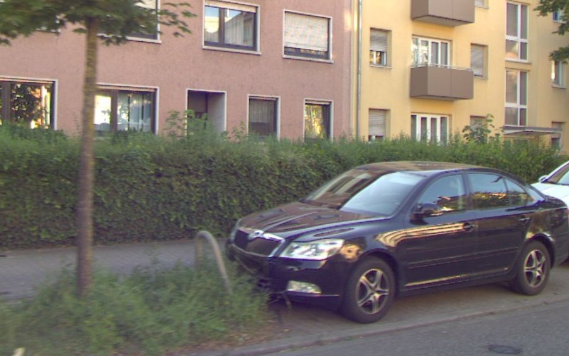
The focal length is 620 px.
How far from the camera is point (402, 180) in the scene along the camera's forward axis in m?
7.15

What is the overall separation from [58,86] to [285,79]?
24.9 ft

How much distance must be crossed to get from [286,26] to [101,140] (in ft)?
40.0

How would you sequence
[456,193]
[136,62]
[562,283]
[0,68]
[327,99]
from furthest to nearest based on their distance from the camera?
1. [327,99]
2. [136,62]
3. [0,68]
4. [562,283]
5. [456,193]

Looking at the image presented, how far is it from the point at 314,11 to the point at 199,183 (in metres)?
12.5

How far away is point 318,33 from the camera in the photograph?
841 inches

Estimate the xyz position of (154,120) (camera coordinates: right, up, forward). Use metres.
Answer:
(-3.77, 1.60, 17.61)

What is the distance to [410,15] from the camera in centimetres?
2360

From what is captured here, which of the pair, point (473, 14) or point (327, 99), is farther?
point (473, 14)

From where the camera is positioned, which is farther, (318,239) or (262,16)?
(262,16)

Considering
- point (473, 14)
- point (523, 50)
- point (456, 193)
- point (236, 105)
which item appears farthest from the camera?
point (523, 50)

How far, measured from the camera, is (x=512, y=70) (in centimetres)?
2827

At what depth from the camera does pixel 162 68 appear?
17.7 m

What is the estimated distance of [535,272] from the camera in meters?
7.84

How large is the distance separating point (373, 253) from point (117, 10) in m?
3.40

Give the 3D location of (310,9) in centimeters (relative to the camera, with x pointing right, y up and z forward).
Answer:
(84, 543, 2094)

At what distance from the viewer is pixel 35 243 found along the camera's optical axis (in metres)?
8.70

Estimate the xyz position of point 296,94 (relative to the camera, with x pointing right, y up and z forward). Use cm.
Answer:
(36, 267, 2071)

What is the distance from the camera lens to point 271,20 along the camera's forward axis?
1998 centimetres

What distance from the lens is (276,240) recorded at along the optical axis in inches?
235

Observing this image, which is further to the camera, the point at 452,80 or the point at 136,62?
the point at 452,80

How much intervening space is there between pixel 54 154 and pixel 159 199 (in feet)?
6.19

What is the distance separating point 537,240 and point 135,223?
5547mm
